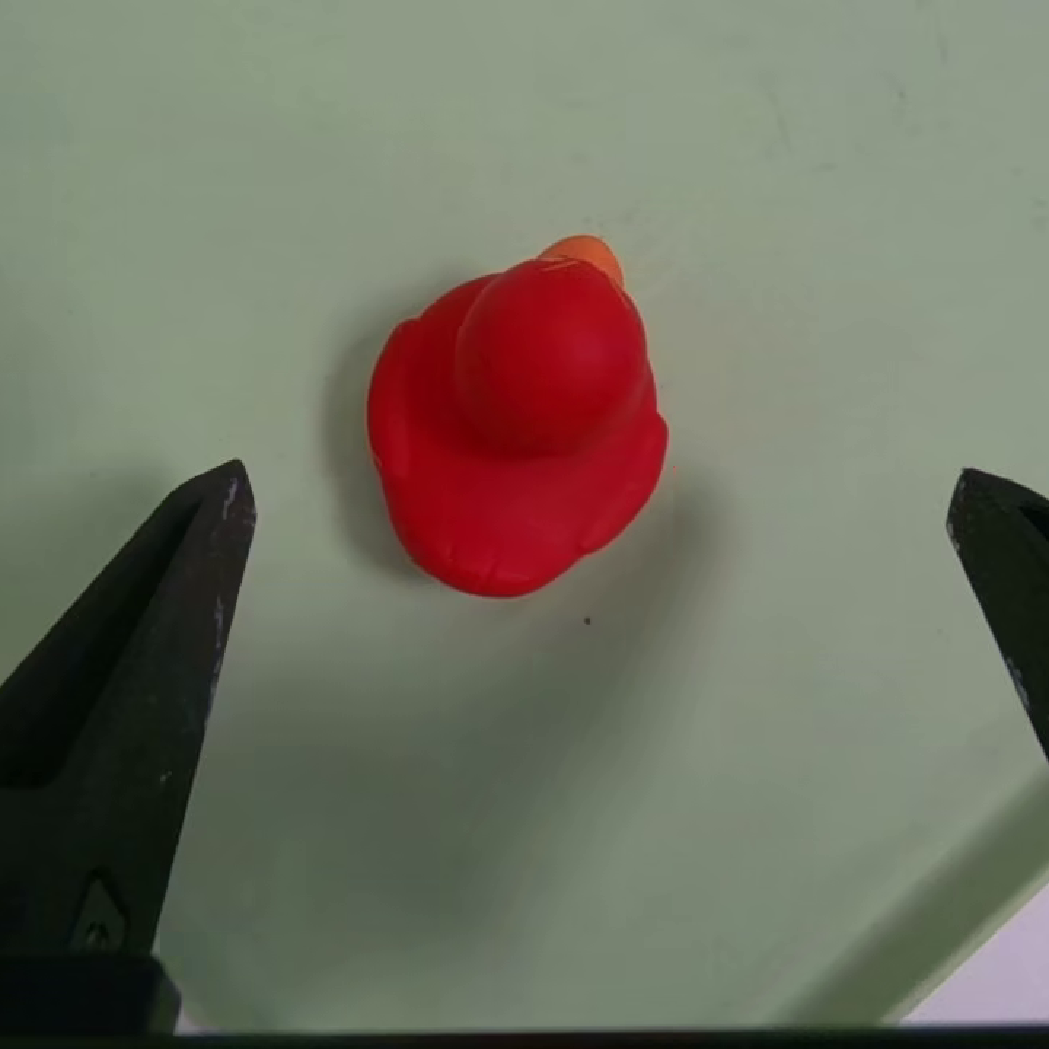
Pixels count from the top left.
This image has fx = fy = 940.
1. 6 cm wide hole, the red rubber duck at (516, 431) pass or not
Yes.
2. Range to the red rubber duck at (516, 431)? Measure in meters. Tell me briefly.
Looking through the camera, the red rubber duck at (516, 431) is about 0.127 m away.
